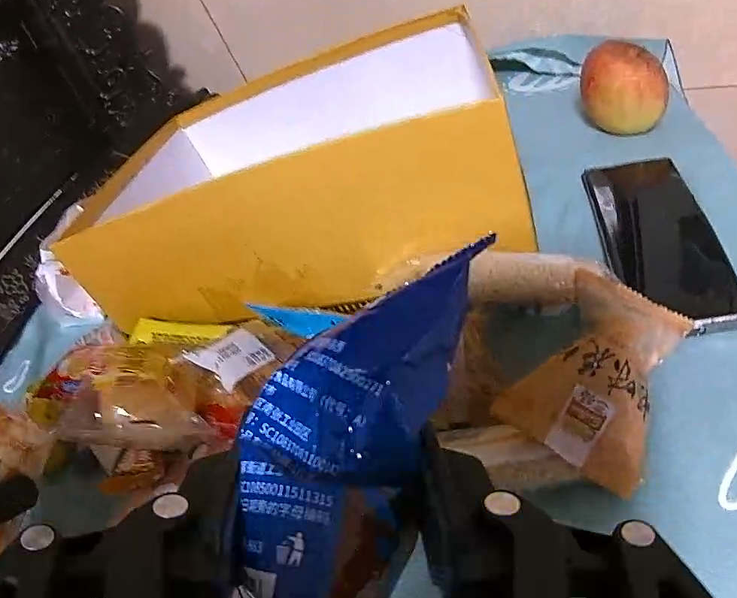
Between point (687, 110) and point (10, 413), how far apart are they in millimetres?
558

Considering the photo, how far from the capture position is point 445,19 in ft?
1.113

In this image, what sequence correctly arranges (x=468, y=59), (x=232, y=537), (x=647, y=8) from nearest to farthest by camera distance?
(x=232, y=537), (x=468, y=59), (x=647, y=8)

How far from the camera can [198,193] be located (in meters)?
0.235

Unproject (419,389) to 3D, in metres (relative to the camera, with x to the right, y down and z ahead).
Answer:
(0.011, 0.020, 0.100)

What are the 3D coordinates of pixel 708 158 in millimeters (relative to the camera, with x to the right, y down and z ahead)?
(258, -105, 268)

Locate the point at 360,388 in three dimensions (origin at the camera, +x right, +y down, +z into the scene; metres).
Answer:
(-0.001, 0.018, 0.090)

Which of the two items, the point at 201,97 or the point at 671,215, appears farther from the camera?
the point at 201,97

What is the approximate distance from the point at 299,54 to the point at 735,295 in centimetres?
59.9

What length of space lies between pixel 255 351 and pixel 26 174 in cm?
50.6

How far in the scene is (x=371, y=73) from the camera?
1.272ft

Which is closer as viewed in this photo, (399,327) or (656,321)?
(399,327)

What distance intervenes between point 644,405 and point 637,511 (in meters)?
0.044

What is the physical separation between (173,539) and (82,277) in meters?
0.310

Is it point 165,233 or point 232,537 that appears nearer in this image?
point 232,537

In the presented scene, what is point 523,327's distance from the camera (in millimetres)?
242

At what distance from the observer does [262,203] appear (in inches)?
9.19

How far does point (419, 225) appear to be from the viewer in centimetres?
23.1

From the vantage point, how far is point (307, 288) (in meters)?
0.276

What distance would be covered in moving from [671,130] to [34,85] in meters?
0.772

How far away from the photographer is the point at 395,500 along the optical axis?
9.2 centimetres

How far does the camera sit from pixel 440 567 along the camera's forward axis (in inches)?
2.79

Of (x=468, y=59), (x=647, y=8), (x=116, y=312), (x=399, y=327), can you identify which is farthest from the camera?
(x=647, y=8)
